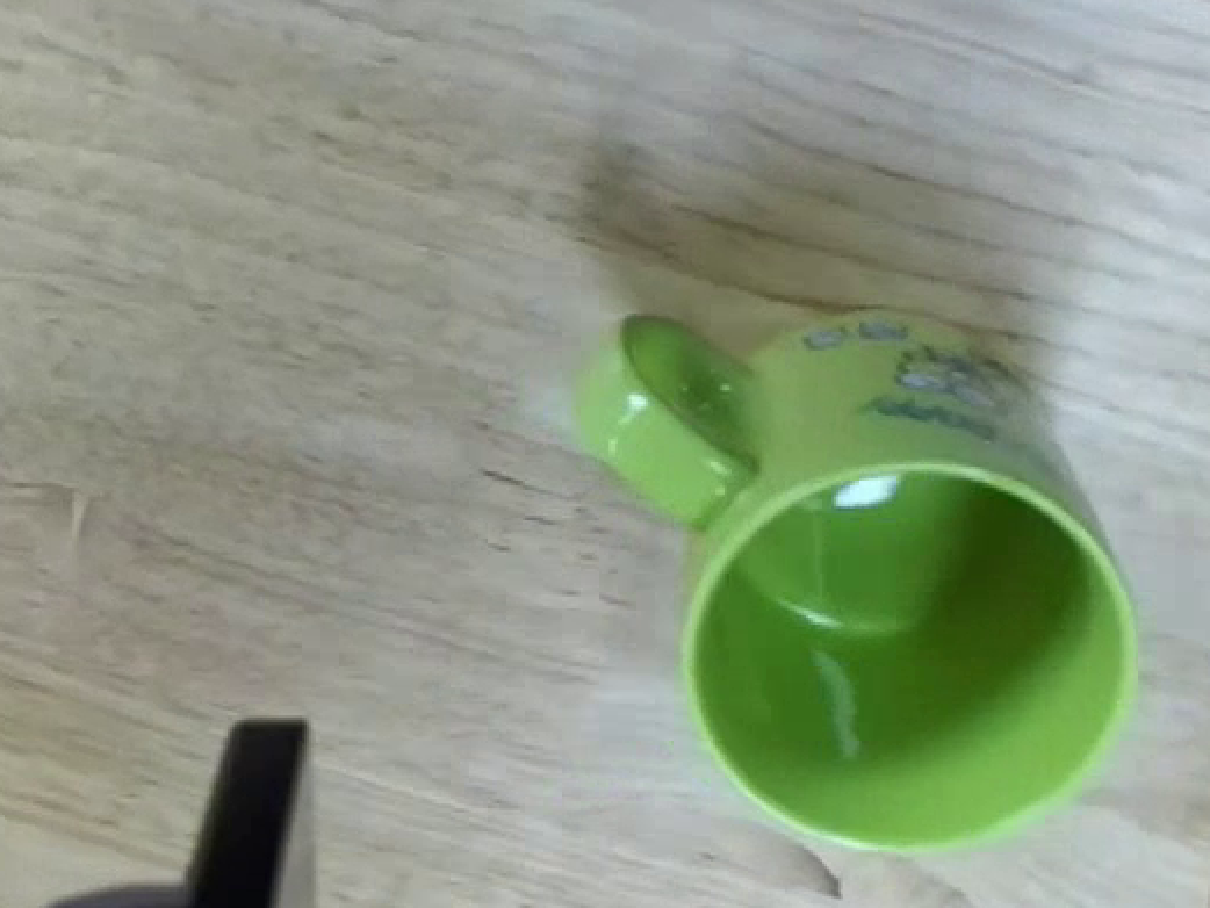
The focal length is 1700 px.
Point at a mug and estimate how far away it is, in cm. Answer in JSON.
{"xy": [909, 646], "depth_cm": 40.5}
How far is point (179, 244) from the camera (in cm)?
40.7
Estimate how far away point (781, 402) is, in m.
0.353
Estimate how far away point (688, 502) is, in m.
0.331
